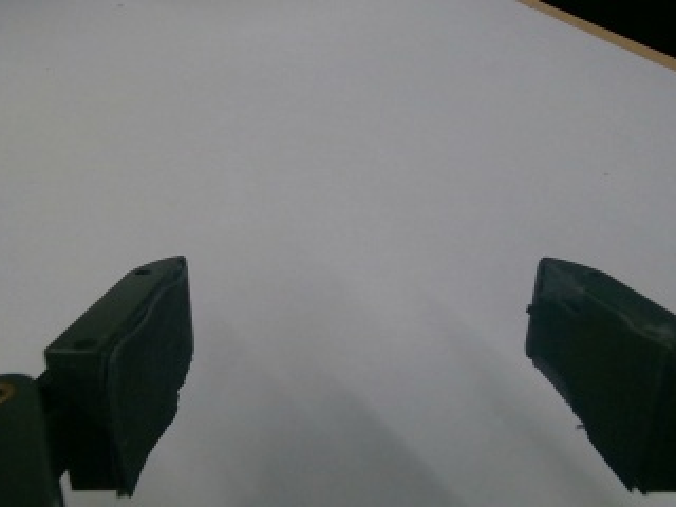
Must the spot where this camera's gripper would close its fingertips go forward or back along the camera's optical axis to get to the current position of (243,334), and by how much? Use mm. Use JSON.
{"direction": "forward", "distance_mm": 27}

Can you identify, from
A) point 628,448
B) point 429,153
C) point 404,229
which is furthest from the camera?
point 429,153

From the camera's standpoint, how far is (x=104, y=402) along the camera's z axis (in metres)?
0.060

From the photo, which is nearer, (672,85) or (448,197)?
(448,197)

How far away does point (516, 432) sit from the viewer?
13.4 centimetres

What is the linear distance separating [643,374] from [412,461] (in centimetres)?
7.1

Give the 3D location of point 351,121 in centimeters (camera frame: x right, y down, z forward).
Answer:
(0.7, -6.6, 22.9)

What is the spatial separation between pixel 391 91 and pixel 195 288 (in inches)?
6.55

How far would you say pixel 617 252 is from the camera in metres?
0.194

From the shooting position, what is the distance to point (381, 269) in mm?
167

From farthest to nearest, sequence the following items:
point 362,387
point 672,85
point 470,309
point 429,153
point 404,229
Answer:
point 672,85
point 429,153
point 404,229
point 470,309
point 362,387

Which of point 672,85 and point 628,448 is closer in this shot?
point 628,448

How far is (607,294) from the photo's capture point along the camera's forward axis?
0.078 meters

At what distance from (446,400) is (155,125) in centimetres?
16.6

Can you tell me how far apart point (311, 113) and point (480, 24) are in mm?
198

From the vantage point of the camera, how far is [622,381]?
7.2cm

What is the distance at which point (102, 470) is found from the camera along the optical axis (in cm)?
6.3

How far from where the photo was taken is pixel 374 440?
12.5 cm

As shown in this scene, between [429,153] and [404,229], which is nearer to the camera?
[404,229]

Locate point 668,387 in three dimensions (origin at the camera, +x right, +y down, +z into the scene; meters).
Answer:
(0.046, 0.019, 0.065)

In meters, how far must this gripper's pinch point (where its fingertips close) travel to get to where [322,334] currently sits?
0.038

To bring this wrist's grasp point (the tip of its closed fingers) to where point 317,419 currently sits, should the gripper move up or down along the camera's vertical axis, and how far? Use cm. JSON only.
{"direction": "down", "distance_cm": 3.9}

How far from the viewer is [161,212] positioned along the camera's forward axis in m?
0.168

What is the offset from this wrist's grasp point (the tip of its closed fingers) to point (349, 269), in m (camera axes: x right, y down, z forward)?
(0.000, -0.001, 0.052)

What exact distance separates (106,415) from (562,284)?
0.078m

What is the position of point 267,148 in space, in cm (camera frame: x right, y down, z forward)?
(-3.2, -4.7, 20.4)

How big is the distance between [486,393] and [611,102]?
23.7cm
